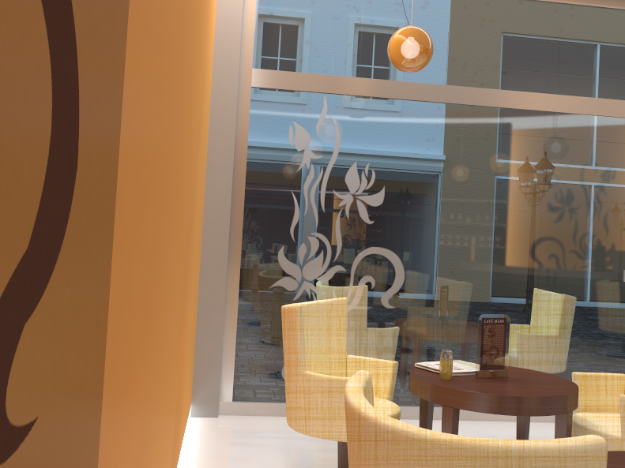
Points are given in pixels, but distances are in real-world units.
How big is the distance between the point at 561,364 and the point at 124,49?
5.18m

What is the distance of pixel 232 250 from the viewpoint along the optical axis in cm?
532

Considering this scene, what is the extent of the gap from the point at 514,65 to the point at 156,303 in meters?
4.39

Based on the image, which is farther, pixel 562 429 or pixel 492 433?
pixel 492 433

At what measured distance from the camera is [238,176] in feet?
17.5

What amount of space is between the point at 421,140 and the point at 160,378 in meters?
3.63

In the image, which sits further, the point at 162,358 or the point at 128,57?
the point at 162,358

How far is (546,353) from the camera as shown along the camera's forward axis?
563cm

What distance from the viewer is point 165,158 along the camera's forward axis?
208 cm

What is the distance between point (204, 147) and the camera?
4.69m

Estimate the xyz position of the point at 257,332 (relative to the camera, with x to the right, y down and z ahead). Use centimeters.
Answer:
(-41, 75, 536)

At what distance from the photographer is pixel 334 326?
422 cm

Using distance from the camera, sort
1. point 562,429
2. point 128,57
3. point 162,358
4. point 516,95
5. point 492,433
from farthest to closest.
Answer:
point 516,95
point 492,433
point 562,429
point 162,358
point 128,57

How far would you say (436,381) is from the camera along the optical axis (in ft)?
11.7

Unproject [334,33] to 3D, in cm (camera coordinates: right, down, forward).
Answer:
(17, -157, 543)

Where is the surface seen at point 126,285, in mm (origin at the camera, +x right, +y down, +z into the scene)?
(-379, 105, 1441)

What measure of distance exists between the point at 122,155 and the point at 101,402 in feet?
1.44

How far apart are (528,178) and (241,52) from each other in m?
2.49

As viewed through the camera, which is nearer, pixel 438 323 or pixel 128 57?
pixel 128 57

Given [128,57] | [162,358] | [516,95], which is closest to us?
[128,57]

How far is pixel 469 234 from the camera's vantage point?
18.2 feet

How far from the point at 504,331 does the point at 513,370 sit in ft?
1.15

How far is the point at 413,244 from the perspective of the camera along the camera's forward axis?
217 inches
